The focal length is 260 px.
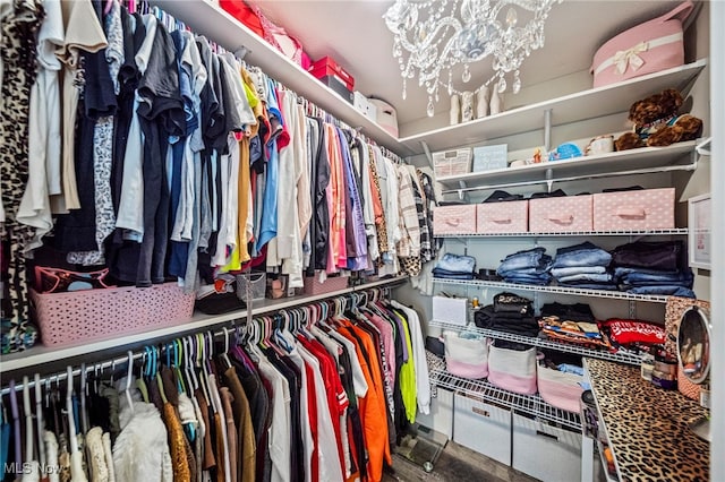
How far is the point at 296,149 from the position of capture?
1.01m

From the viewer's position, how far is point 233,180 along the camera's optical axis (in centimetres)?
82

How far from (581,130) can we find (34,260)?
2518mm

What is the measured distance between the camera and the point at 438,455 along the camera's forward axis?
167 centimetres

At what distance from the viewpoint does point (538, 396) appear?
1.47 meters

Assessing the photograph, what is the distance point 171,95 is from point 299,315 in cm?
103

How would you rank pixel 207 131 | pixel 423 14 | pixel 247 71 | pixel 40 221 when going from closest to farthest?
pixel 40 221 → pixel 207 131 → pixel 247 71 → pixel 423 14

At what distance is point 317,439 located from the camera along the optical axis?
3.54 feet

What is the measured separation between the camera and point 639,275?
1193 millimetres

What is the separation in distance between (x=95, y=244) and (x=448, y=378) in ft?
6.20

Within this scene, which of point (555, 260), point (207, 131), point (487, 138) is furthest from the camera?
point (487, 138)

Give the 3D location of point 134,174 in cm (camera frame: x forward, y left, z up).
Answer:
(63, 56, 16)

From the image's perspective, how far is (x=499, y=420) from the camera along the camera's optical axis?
1.60 metres

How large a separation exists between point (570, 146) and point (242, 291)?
1.82m

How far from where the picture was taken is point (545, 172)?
1.58 m

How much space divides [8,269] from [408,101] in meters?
2.07

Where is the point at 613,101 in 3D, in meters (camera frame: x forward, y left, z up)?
(1.34, -1.30, 0.73)

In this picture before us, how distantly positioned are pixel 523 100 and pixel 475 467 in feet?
7.77

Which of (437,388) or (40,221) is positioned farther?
(437,388)

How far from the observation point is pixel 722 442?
32 cm

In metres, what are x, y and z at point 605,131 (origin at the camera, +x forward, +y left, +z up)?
(1.50, -1.41, 0.64)

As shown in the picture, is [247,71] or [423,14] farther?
[423,14]
